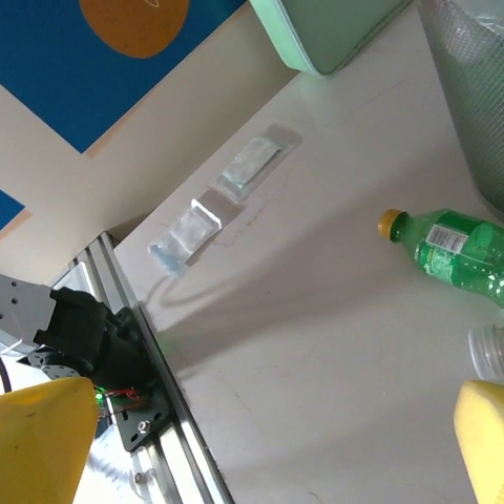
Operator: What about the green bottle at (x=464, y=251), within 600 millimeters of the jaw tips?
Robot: yes
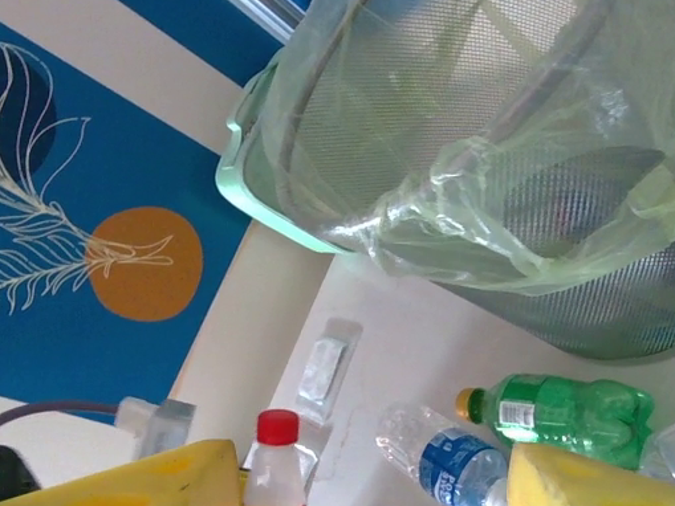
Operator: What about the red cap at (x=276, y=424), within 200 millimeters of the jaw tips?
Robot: no
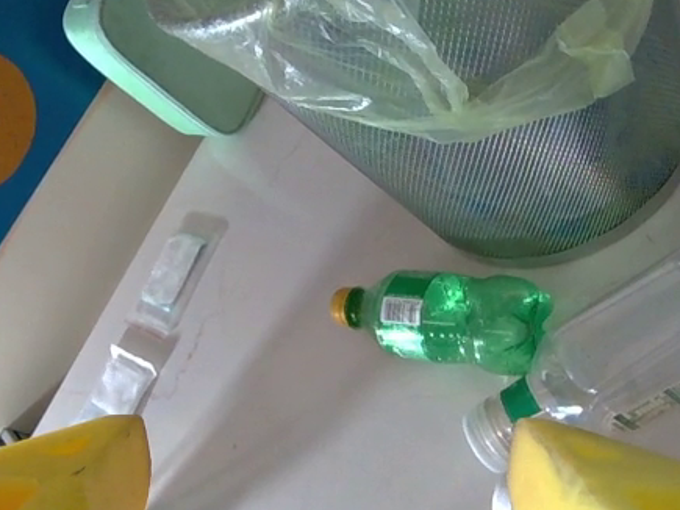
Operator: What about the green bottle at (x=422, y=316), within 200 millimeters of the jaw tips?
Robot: no
